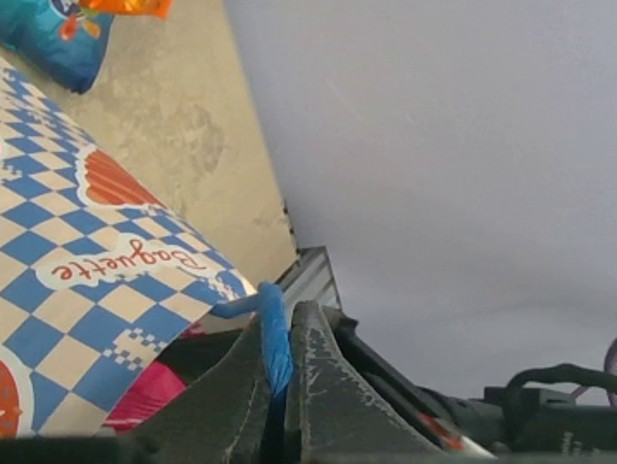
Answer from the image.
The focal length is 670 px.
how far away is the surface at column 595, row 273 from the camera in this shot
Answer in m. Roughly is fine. 0.75 m
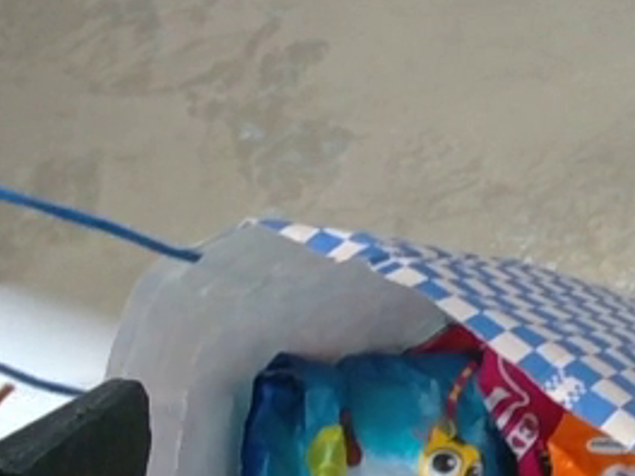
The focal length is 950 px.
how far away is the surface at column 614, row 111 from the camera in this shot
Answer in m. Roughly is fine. 0.60 m
